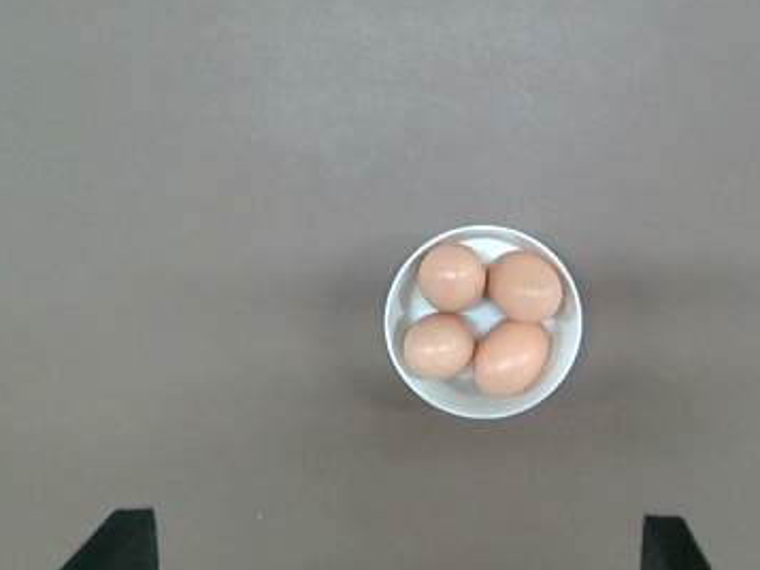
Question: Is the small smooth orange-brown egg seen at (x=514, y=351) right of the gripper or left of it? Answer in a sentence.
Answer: Relative to the gripper, the small smooth orange-brown egg seen at (x=514, y=351) is on the right.

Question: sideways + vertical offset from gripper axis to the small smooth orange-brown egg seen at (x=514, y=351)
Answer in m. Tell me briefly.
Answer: Shift 0.046 m right and 0.050 m down.

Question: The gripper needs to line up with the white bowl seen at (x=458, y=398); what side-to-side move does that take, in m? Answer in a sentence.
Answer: The lateral shift required before the jaws line up with the white bowl seen at (x=458, y=398) is 0.013 m right.

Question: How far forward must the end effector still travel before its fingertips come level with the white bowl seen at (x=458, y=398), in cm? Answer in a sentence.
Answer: Counting only the direction the gripper points, the white bowl seen at (x=458, y=398) is ahead of the jaw tips by 33.6 cm.

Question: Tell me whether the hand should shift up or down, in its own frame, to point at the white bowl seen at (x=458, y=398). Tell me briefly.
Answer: You'd move down.

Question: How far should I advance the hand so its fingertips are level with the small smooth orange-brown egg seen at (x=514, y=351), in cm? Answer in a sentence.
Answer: Along the gripper's pointing direction, the small smooth orange-brown egg seen at (x=514, y=351) lies ahead of the fingertips by 33.0 cm.

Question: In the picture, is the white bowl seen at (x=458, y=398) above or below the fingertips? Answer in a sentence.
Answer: In the picture, the white bowl seen at (x=458, y=398) is above the fingertips.

